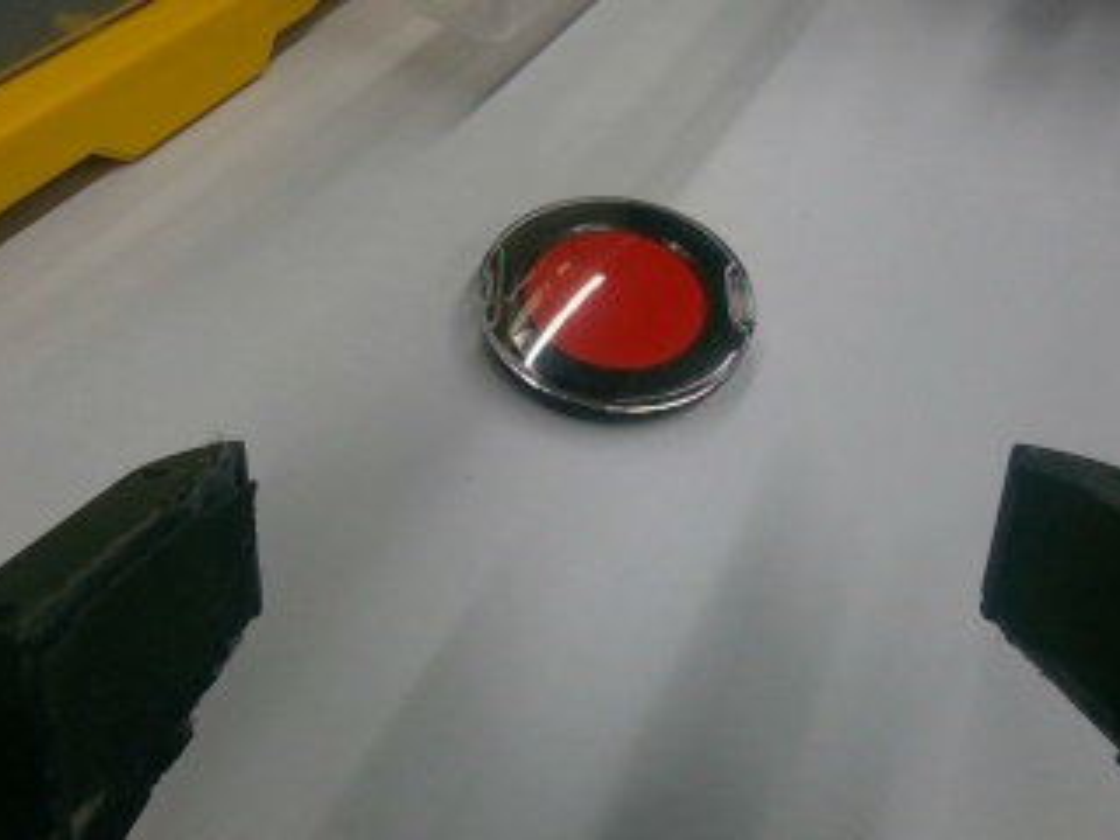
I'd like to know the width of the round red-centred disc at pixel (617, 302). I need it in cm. 4.0 cm
